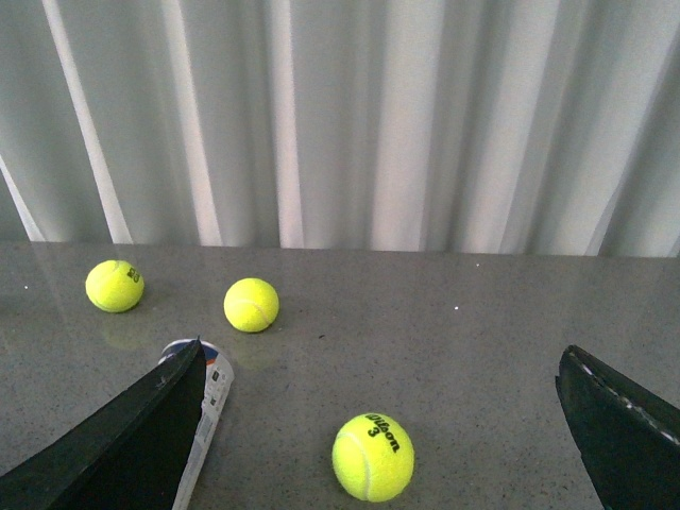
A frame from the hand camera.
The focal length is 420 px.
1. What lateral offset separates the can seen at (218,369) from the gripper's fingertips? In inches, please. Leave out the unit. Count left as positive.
5.2
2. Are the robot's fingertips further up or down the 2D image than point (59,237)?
down
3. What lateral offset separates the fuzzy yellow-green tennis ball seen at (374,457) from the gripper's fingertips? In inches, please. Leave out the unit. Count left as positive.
-0.7
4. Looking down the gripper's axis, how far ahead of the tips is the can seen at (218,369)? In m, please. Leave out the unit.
0.237
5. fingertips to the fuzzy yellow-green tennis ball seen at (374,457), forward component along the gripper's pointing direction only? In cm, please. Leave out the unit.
13.0
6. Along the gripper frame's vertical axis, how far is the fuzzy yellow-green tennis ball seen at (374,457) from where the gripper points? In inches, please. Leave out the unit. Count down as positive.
8.9
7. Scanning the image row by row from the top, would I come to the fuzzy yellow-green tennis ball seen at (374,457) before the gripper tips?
no
